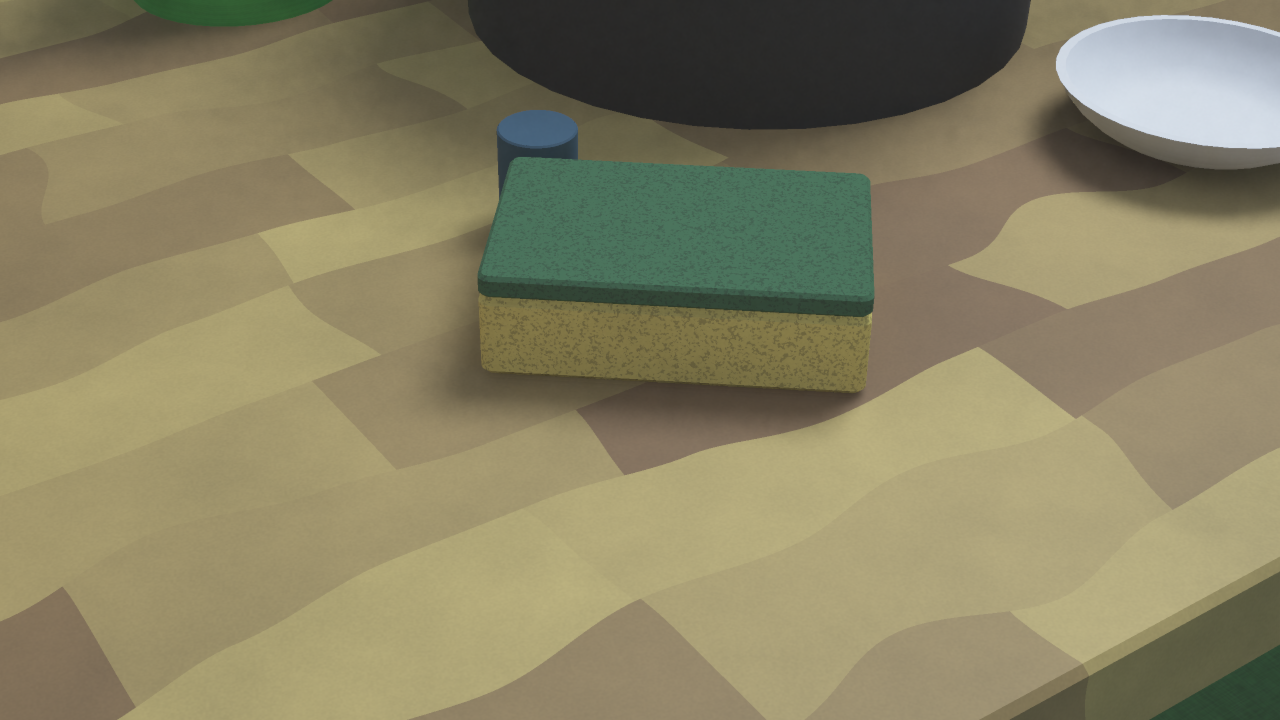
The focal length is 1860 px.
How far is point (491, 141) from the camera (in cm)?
56.4
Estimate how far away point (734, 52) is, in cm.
55.7
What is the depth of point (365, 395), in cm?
45.5
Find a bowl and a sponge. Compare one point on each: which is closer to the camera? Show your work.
Bowl: pixel (1180, 88), depth ≈ 59.0 cm
Sponge: pixel (679, 275), depth ≈ 44.7 cm
Comparison: 44.7 < 59.0
Closer to the camera: sponge
